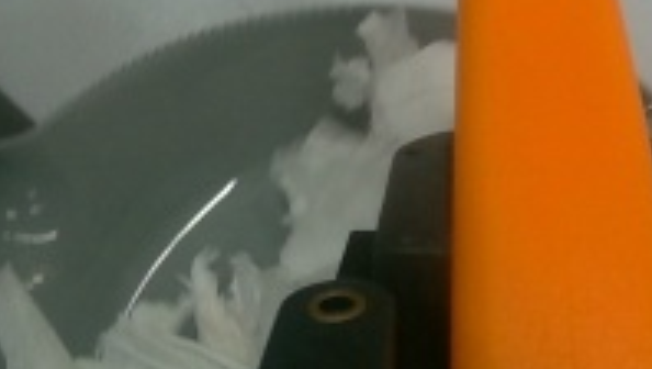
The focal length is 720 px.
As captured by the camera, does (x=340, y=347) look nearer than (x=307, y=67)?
Yes

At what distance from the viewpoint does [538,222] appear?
0.245 ft

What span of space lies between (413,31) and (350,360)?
0.14 meters

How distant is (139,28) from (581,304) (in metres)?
0.21

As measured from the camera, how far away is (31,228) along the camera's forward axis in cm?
19.2

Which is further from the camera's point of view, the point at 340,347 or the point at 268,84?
the point at 268,84

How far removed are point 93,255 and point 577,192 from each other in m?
0.15

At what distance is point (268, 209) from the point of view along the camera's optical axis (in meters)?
0.20

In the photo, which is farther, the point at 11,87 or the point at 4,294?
the point at 11,87

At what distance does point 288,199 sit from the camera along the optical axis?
199 millimetres

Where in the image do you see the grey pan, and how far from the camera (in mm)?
(149, 153), 198 mm

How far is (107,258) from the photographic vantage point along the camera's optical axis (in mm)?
197

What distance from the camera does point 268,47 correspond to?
0.646 ft

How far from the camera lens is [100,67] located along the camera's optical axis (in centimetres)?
24.4

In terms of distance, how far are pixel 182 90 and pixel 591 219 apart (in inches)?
5.61

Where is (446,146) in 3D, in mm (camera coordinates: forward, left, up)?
(104, -18, 6)

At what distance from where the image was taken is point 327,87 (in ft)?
0.66

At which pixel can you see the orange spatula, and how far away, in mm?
(558, 252), 72 mm

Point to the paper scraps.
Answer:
(357, 143)

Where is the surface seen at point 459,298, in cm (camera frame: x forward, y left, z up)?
(7.4, -1.4, -1.2)
